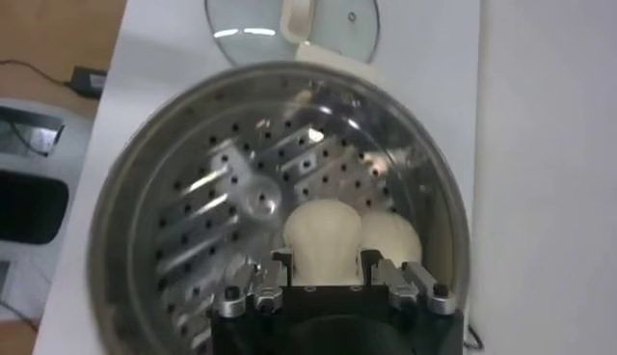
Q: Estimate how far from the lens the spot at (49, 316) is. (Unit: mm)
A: Approximately 379 mm.
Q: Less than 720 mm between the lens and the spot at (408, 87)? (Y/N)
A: Y
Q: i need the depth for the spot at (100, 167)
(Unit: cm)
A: Roughly 41.8 cm.
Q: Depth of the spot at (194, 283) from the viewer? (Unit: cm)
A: About 28.6 cm.
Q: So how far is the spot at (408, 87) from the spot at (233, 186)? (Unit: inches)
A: My estimate is 14.5 in.
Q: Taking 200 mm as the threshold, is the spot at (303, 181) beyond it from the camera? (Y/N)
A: Y
